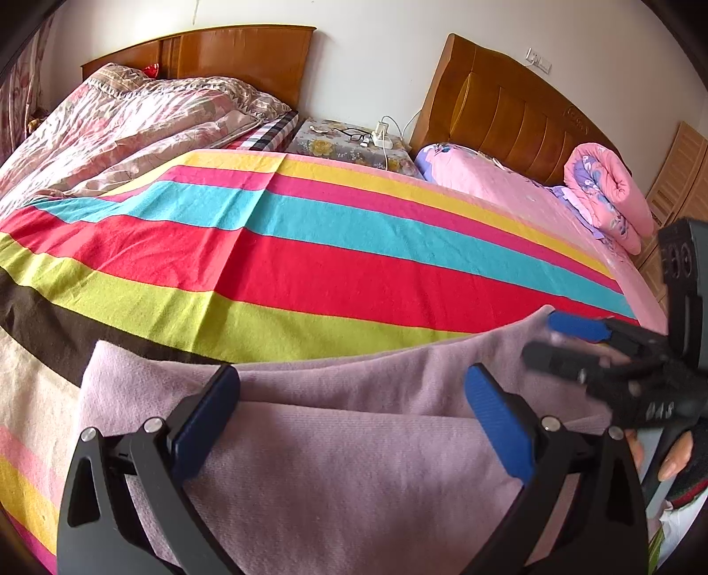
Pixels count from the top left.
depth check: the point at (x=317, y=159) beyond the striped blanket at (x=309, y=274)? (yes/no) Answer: Yes
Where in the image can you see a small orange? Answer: Not visible
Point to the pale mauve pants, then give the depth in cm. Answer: (x=354, y=442), 9.5 cm
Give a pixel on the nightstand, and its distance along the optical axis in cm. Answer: (x=349, y=142), 99.2 cm
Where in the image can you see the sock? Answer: Sock not visible
